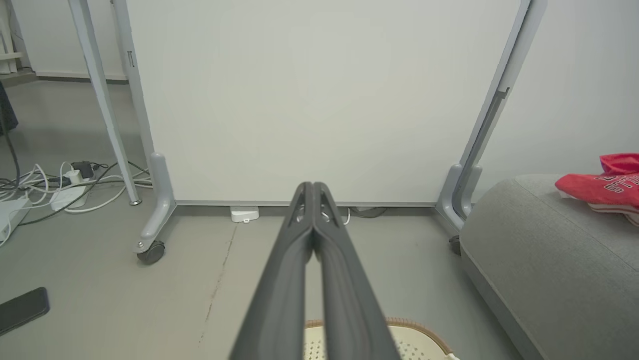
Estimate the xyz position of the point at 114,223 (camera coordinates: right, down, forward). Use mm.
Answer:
(-671, 167, 778)

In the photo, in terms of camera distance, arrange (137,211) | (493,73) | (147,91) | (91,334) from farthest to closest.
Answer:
(137,211)
(493,73)
(147,91)
(91,334)

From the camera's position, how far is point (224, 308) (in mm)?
575

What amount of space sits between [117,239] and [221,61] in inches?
24.32

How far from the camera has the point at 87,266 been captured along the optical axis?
631 millimetres

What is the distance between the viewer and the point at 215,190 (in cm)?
78.5

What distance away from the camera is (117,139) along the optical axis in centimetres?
79.1

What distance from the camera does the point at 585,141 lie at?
843mm

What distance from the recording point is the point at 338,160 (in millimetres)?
781

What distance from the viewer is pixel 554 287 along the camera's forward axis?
413 mm

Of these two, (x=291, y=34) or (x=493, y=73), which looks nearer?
(x=291, y=34)

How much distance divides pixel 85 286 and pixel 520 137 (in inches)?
53.33

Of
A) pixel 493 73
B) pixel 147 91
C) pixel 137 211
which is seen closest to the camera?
pixel 147 91

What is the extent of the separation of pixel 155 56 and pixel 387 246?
0.850 meters

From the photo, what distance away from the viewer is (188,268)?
661mm

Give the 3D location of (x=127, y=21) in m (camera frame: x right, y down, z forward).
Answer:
(-0.444, -0.348, 0.540)

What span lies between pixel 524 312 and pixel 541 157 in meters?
0.659

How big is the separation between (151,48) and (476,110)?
916mm

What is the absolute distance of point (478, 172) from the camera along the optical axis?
863mm

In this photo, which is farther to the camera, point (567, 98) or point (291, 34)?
point (567, 98)

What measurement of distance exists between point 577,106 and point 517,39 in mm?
352

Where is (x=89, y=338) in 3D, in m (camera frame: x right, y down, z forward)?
(-0.487, 0.352, 0.482)
